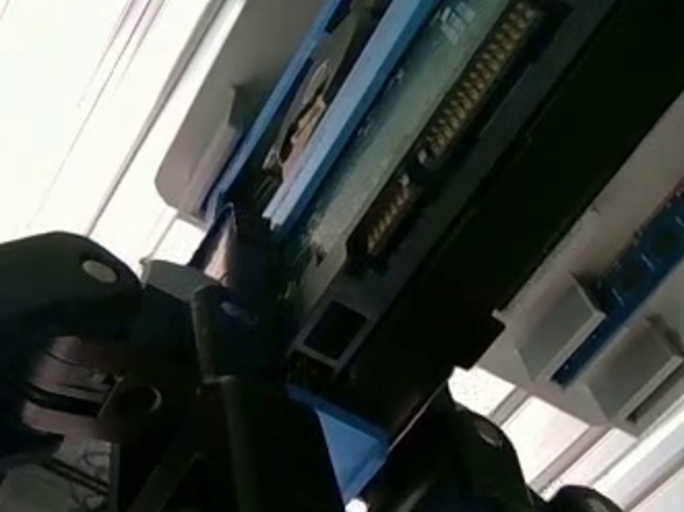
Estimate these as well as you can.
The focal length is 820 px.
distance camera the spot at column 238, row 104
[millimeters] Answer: Approximately 269mm
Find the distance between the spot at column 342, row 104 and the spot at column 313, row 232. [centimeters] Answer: Approximately 2.8cm
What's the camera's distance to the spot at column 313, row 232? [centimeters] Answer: Approximately 13.3cm
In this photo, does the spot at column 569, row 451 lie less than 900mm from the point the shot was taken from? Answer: Yes
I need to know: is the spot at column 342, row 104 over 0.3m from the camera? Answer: No
